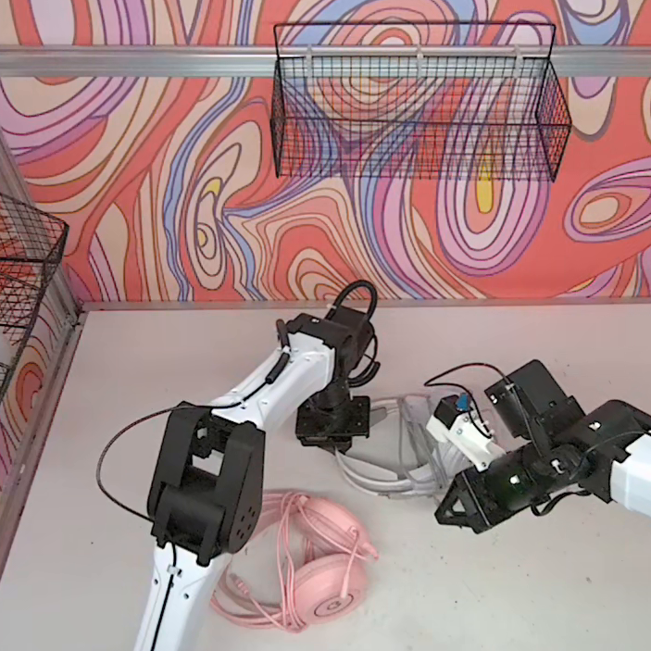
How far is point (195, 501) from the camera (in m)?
0.62
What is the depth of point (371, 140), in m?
1.05
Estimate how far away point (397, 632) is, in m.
0.86
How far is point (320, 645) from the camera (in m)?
0.85
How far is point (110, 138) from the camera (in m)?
1.03
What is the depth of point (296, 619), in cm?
81.7
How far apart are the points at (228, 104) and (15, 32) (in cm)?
28.7
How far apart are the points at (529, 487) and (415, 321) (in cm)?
61.0
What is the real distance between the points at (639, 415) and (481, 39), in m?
0.61
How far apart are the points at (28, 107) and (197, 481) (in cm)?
68.4
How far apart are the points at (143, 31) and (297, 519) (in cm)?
68.7
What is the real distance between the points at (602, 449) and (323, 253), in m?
0.74
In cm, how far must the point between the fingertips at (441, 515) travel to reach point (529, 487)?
14.5
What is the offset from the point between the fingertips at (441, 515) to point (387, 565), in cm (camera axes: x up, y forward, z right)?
-9.3, 11.8, -6.0
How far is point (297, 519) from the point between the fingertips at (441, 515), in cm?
19.5
